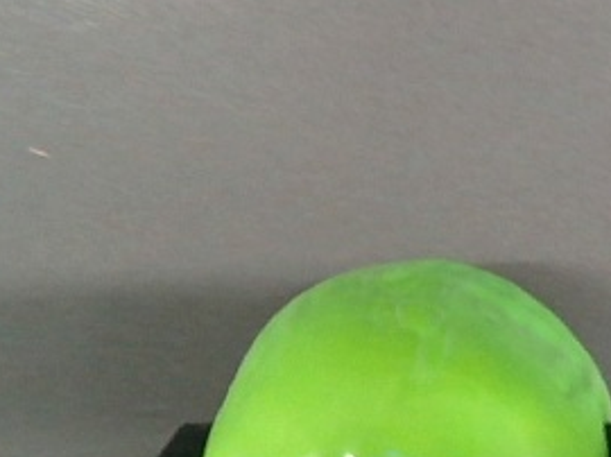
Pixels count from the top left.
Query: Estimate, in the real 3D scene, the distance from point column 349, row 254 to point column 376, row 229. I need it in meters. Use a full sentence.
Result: Point column 376, row 229 lies at a distance from point column 349, row 254 of about 0.008 m.
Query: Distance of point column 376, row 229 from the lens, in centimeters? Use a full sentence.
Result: Relative to the camera, point column 376, row 229 sits at a depth of 19.1 cm.
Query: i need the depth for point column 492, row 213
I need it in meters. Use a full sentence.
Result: From the viewpoint of this photo, point column 492, row 213 is 0.185 m away.
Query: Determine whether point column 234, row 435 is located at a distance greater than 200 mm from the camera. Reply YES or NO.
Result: NO
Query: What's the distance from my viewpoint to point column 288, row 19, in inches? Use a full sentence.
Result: The depth of point column 288, row 19 is 7.4 in.
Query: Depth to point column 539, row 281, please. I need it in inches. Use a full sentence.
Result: Measured from the camera, point column 539, row 281 is 7.3 in away.
